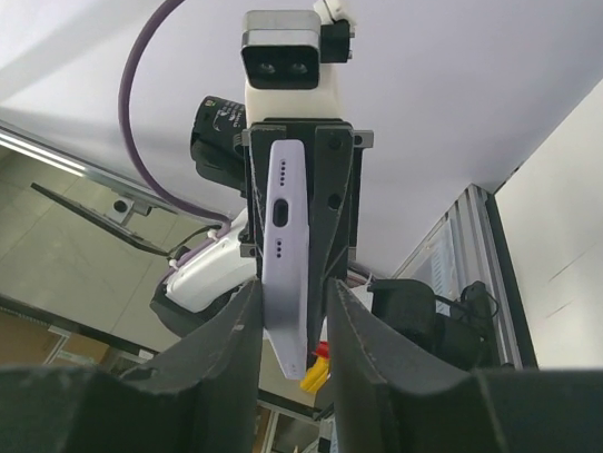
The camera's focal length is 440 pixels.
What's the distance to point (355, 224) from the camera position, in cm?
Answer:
28.0 cm.
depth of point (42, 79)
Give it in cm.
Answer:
73.9 cm.
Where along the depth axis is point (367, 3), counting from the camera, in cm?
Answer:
55.1 cm.
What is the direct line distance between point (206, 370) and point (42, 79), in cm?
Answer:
83.7 cm.
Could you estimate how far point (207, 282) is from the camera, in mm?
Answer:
478 mm.
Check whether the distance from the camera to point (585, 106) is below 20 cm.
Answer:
No.
